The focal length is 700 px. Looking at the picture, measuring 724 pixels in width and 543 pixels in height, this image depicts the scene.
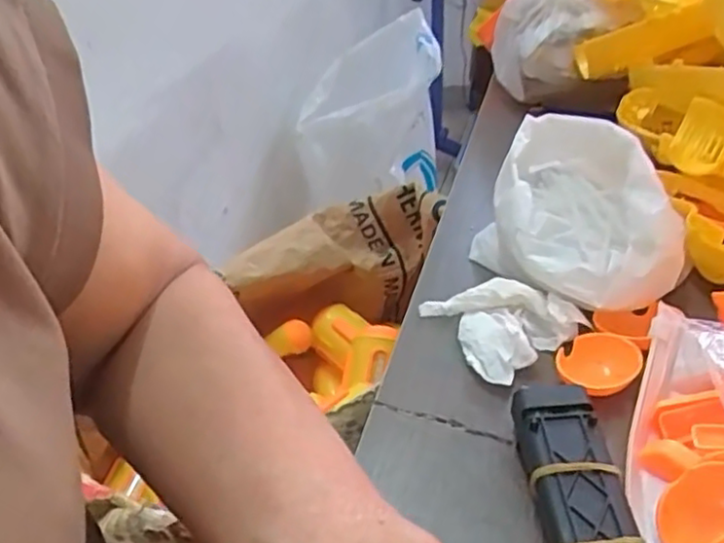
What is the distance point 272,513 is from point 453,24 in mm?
2309

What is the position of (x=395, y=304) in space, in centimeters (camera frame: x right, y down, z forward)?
(4.0, 3.8, 82.1)

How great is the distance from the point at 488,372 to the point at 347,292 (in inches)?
17.41

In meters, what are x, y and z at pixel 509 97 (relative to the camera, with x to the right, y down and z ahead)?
(0.140, -0.164, 0.658)

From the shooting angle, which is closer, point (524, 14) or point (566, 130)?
point (566, 130)

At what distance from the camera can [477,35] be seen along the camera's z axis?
73.9 cm

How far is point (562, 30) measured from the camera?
1.951 ft

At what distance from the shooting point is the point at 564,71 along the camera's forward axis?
599 millimetres

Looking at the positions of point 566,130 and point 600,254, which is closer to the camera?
point 600,254

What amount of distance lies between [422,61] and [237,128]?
1.503 ft

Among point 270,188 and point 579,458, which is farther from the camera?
point 270,188

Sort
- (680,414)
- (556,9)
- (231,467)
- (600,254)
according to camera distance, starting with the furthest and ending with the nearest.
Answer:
(556,9) > (600,254) > (680,414) > (231,467)

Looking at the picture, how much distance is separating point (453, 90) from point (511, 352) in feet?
8.002

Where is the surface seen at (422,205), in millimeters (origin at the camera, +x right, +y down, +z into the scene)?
(64, -69, 730)

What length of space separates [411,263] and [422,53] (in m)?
0.862

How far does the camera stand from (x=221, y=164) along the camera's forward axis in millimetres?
1266

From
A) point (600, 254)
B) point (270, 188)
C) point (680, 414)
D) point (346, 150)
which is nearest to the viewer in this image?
point (680, 414)

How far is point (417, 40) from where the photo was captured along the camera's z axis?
4.988ft

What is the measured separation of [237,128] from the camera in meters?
1.273

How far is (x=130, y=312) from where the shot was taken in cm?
27.3

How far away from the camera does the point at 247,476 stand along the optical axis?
22.0 cm

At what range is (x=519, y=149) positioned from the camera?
0.423 metres

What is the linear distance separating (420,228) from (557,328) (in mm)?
418
